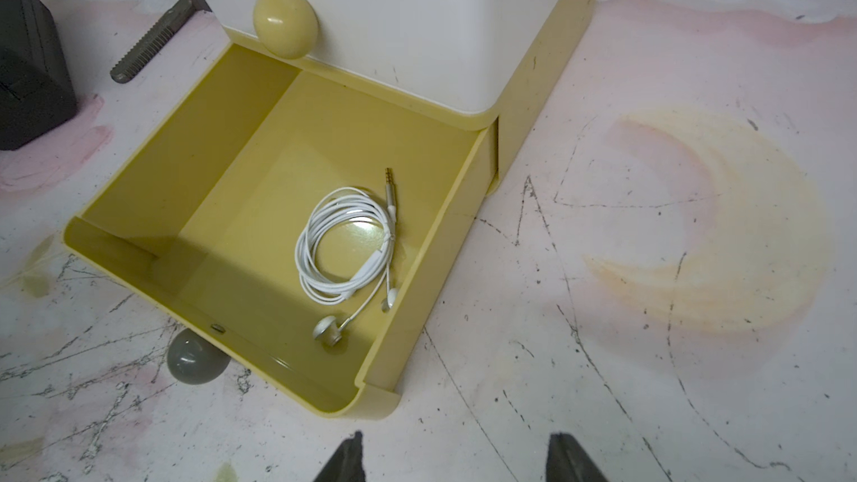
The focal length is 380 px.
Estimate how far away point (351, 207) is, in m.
0.26
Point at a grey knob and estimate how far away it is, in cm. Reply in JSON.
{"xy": [194, 361], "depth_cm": 18.9}
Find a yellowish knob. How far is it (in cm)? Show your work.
Location: (285, 23)
Edge pixels: (263, 45), (308, 1)
Span in pixels = √((308 − 263)² + (45 − 1)²) = 63 px
Real span ≈ 2.9 cm
Distance = focal length × real span ÷ span in pixels = 380 × 2.9 ÷ 63 = 17.5 cm
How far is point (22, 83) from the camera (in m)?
0.30
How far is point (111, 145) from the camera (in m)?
0.32
